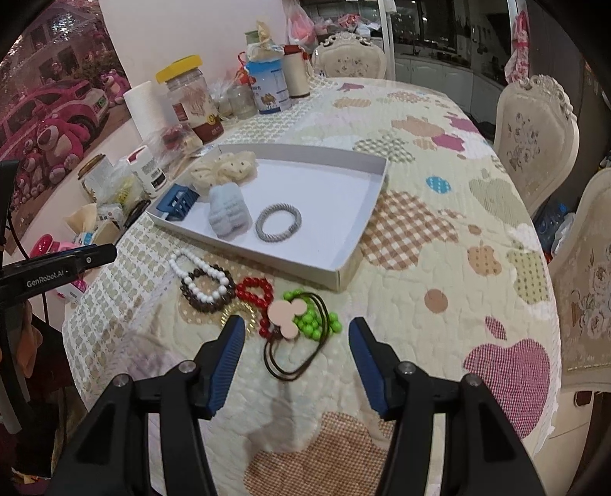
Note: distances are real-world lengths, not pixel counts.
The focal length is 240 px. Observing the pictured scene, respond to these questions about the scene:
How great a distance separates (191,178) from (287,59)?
52.3 centimetres

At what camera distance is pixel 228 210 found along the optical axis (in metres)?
0.270

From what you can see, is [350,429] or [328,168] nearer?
[350,429]

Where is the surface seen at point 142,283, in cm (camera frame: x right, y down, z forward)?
(-22.8, 4.8, 27.1)

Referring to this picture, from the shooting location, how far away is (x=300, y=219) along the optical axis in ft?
0.939

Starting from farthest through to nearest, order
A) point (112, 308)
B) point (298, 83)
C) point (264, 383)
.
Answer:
point (298, 83)
point (112, 308)
point (264, 383)

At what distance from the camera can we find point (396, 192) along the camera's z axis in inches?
12.04

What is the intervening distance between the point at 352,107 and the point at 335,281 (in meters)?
0.543

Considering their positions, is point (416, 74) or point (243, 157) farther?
point (416, 74)

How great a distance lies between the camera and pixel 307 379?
177 mm

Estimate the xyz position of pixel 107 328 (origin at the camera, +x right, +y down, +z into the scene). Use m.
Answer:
(-0.275, 0.108, 0.229)

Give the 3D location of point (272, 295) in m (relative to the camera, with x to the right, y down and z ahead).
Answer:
(-0.032, 0.047, 0.229)

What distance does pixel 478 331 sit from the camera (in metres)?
0.172

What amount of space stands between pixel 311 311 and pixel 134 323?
8.96 inches

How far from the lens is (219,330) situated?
0.216 meters

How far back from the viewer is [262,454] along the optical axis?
5.35 inches

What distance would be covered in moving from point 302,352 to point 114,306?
27.9 cm

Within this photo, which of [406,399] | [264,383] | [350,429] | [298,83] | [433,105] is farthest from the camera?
[298,83]

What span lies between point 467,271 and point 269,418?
9.66 inches

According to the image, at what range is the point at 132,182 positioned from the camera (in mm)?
390

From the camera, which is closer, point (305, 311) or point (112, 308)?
point (305, 311)

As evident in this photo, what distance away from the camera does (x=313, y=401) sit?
0.536ft

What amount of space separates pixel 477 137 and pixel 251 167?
0.512 m
